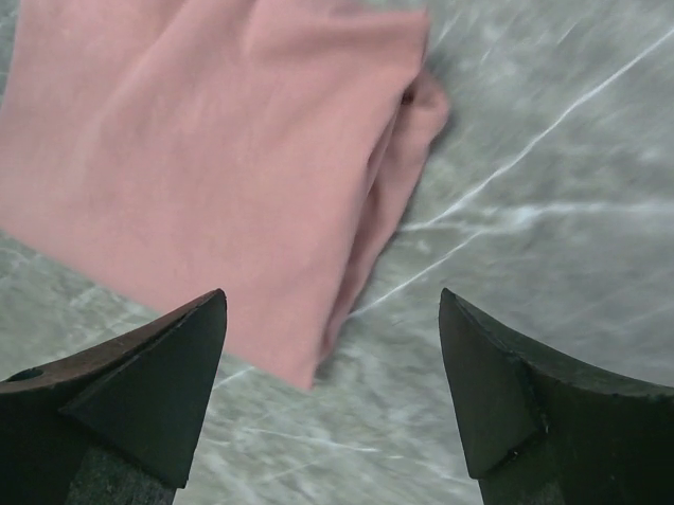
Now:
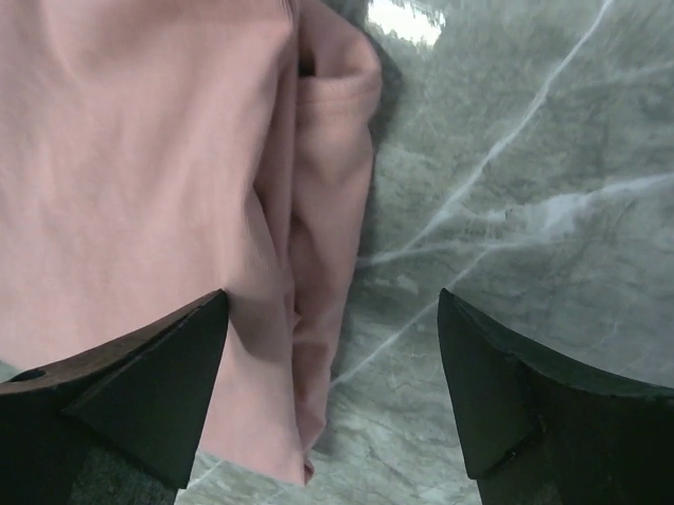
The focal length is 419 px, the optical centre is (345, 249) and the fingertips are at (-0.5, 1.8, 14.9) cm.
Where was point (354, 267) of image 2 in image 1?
[394, 228]
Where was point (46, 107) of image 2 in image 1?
[217, 72]
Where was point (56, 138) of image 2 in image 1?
[214, 93]
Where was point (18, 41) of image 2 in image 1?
[224, 29]
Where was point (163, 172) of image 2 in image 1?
[289, 135]
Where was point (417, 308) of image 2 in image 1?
[425, 265]
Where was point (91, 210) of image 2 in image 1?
[219, 147]
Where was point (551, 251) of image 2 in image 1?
[515, 239]
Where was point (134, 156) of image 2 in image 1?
[270, 119]
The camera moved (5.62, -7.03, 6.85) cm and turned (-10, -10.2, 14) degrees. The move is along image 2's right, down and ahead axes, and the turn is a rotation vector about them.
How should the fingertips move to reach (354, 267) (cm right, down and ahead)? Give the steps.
In image 1: (394, 228)
Lens distortion: small
Corrected for the turn = (394, 228) rotated by (10, 10.2, -14) degrees = (458, 130)
Parallax in y = 130 - 267 = -137 px
Pixels from centre = 130 - 249 = -119 px
Depth = (focal length × move down - pixels from centre × move ahead) / parallax = (419 × (-7.03) - (-119) × 6.85) / (-137) = (-2945.57 - (-815.15)) / (-137) = -2130.42 / (-137) = 15.6 cm
Right of the camera = (x - centre x) × depth / focal length = (354 - 345) × 15.6 / 419 = 0.3 cm
Down from the camera = (y - centre y) × depth / focal length = (267 - 249) × 15.6 / 419 = 0.7 cm
From the fingertips = (right, down, depth) - fingertips = (0.3, 0.7, 15.6) - (-0.5, 1.8, 14.9) = (0.8, -1.1, 0.7) cm
Would the fingertips close on that exact spot? maybe
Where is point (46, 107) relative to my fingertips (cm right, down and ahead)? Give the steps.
In image 1: (217, 72)
Lens distortion: small
Corrected for the turn = (217, 72) rotated by (10, 10.2, -14) degrees = (238, 20)
Parallax in x = 238 - 46 = 192 px
Pixels from centre = 238 - 345 = -107 px
Depth = (focal length × move right - pixels from centre × move ahead) / parallax = (419 × 5.62 - (-107) × 6.85) / 192 = (2354.78 - (-732.95)) / 192 = 3087.73 / 192 = 16.1 cm
Right of the camera ≈ -11.7 cm
Down from the camera ≈ -5.5 cm
From the fingertips = (right, down, depth) - fingertips = (-11.7, -5.5, 16.1) - (-0.5, 1.8, 14.9) = (-11.2, -7.3, 1.2) cm
Would the fingertips close on that exact spot? no
